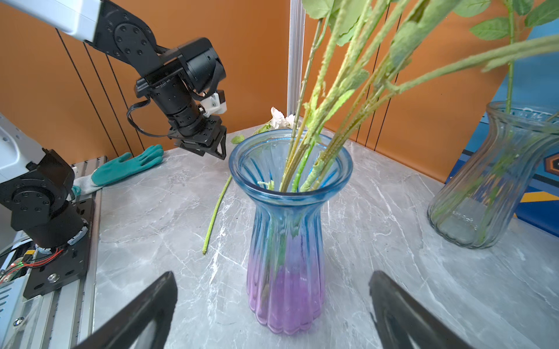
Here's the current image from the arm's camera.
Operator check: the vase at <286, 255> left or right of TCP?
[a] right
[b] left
[a]
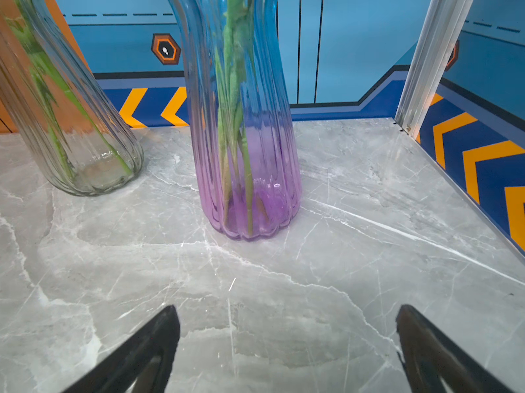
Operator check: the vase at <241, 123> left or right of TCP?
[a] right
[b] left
[b]
